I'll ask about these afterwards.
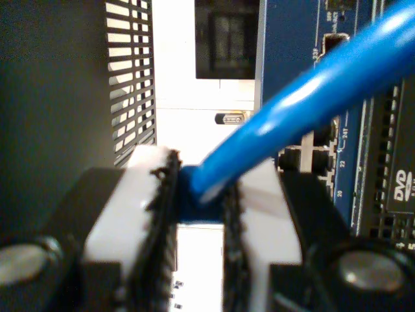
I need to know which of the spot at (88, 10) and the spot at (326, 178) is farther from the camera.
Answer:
The spot at (88, 10)
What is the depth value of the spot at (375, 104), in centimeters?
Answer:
16.0 cm
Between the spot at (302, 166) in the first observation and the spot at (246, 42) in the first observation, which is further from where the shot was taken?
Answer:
The spot at (246, 42) in the first observation
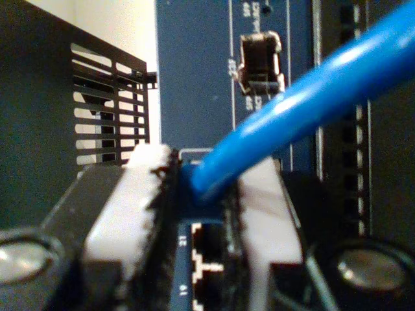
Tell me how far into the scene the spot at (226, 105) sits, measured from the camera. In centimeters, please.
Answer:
10.9 cm
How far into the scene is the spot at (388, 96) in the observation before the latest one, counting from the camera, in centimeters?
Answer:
16.0 cm
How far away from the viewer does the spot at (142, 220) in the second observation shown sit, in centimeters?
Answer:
7.2 cm
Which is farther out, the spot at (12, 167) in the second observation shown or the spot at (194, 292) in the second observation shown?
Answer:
The spot at (12, 167) in the second observation shown
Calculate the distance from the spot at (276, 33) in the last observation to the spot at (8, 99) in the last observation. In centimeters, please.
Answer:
22.3 cm
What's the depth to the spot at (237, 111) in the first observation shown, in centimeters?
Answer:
284.1 cm
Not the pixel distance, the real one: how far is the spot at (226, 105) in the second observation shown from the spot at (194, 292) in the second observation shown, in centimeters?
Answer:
5.3 cm
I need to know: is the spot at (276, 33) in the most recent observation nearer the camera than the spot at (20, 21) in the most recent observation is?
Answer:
Yes
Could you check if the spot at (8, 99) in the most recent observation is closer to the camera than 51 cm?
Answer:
Yes
